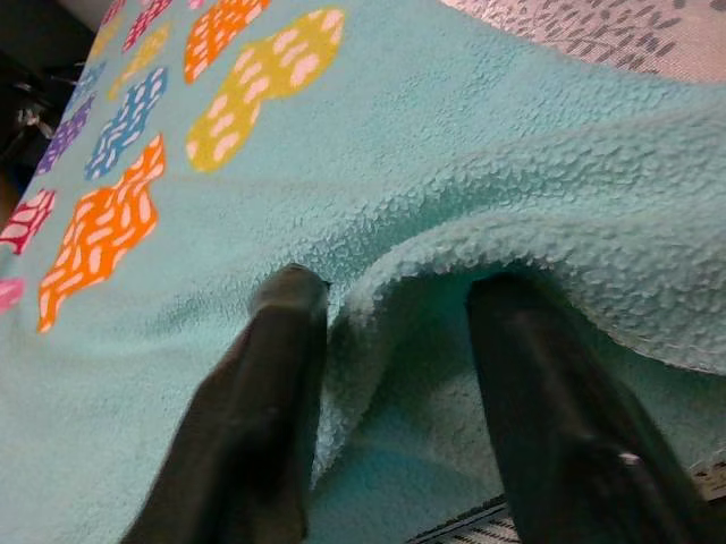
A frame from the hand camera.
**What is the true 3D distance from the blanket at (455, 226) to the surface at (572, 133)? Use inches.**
1

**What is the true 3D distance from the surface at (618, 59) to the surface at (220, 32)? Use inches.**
12

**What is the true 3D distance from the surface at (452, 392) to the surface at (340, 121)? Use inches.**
4

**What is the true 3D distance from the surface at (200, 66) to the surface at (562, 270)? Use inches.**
13

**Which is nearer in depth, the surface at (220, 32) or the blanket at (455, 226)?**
blanket at (455, 226)

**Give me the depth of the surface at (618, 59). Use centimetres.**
11

